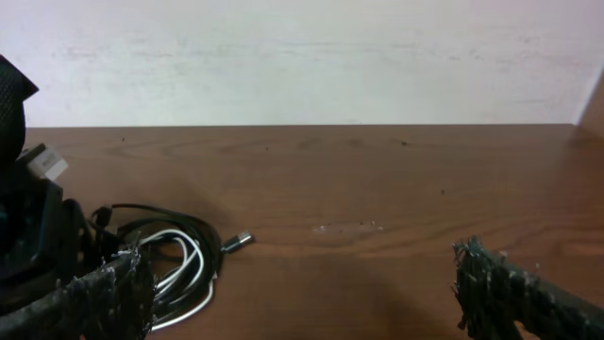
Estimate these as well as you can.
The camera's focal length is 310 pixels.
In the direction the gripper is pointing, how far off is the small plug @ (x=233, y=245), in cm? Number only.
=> 19.1
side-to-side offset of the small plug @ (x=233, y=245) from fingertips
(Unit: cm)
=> left by 7.1
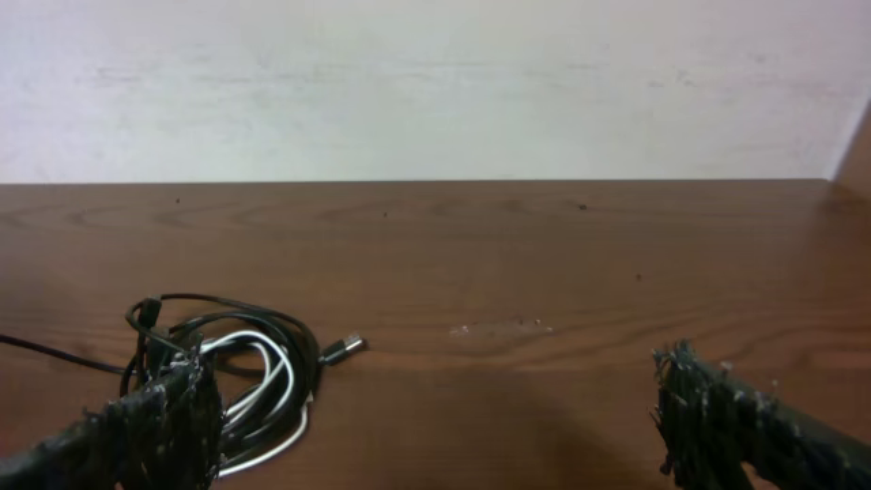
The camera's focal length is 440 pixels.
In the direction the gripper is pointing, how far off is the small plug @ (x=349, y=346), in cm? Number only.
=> 19.5
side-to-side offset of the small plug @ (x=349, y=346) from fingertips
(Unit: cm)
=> left by 6.3
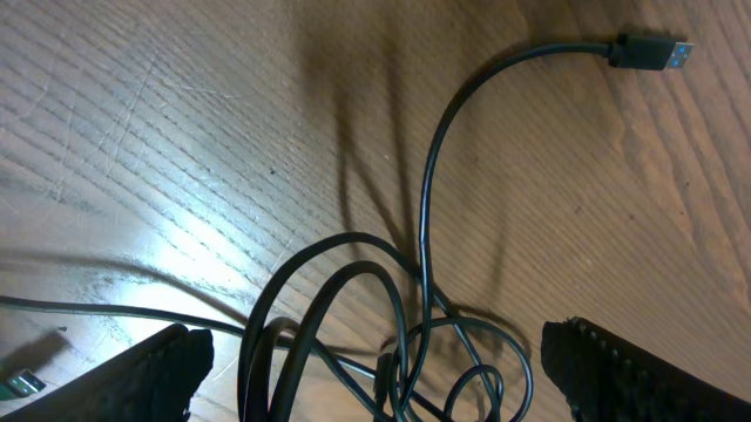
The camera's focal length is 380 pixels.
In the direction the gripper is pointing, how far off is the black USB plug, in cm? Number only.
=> 13.1
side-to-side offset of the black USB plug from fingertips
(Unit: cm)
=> right by 13.4
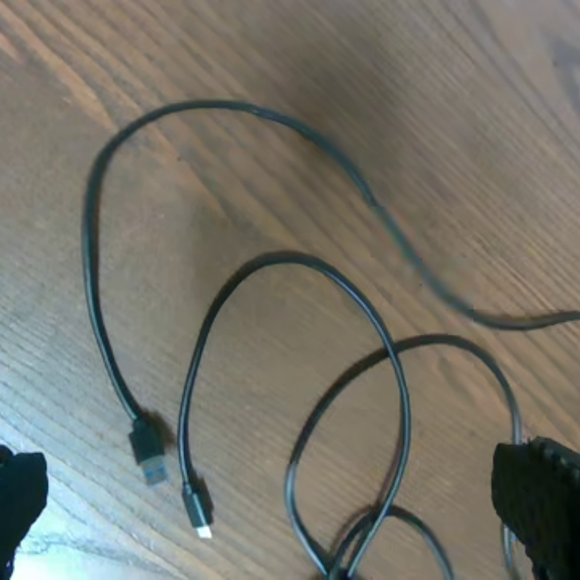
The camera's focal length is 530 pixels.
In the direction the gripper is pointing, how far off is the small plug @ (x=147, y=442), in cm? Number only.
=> 14.8
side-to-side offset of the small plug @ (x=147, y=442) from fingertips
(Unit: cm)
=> left by 6.7
